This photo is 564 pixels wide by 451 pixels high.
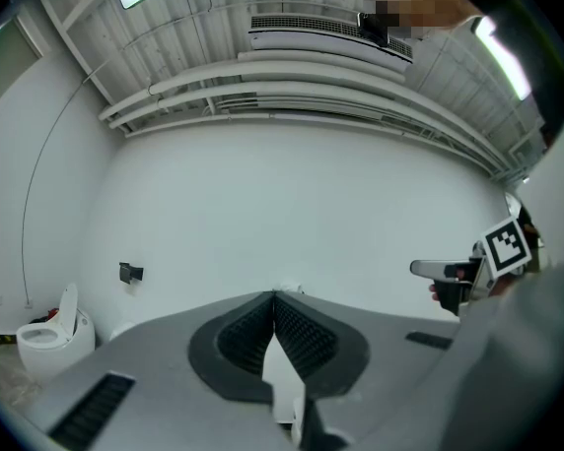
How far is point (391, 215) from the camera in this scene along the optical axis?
963mm

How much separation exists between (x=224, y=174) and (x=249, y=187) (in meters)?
0.239

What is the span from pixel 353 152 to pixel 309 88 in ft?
2.051

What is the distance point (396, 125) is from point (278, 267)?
1729mm

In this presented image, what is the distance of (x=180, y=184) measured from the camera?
0.990m

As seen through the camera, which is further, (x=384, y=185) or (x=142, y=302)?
(x=384, y=185)

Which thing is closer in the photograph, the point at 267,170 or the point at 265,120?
the point at 267,170

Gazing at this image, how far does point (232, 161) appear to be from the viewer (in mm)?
1055

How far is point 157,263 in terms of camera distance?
0.824 meters

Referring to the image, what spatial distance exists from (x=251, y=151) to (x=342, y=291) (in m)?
1.183

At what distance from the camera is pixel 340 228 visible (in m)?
0.929

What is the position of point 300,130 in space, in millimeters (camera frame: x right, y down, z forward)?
(172, -835, 1161)

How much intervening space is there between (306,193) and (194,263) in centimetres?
86.3

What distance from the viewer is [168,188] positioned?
0.980 metres

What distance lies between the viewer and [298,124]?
1183 millimetres

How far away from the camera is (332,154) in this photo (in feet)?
3.593

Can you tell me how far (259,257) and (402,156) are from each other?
5.124 ft

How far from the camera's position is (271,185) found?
100.1 cm

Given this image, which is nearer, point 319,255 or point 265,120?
point 319,255

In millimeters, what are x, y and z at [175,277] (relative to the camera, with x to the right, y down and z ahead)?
(-685, 350, 809)

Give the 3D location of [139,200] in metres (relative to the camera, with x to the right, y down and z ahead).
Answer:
(-1.216, -0.196, 0.944)
